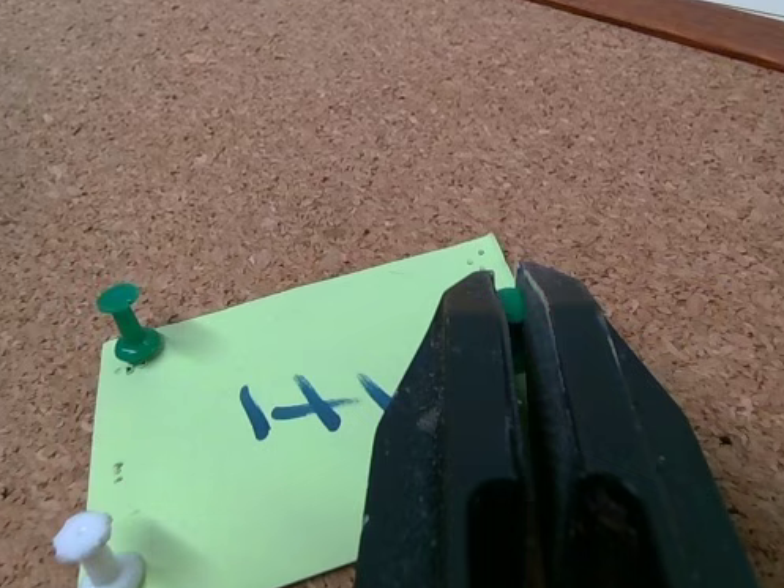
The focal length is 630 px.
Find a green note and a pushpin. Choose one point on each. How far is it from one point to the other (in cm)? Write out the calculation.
Green note: at (231, 443), depth ≈ 9.9 cm
Pushpin: at (141, 342), depth ≈ 10.9 cm
Offset across the image ≈ 2.4 cm
Depth offset = 10.9 - 9.9 = 1.0 cm
Straight-line distance = √(offset across the image² + depth offset²) = √(2.4² + 1.0²) = 2.6 cm
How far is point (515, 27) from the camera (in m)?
0.17
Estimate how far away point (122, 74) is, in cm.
17.4
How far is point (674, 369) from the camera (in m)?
0.10
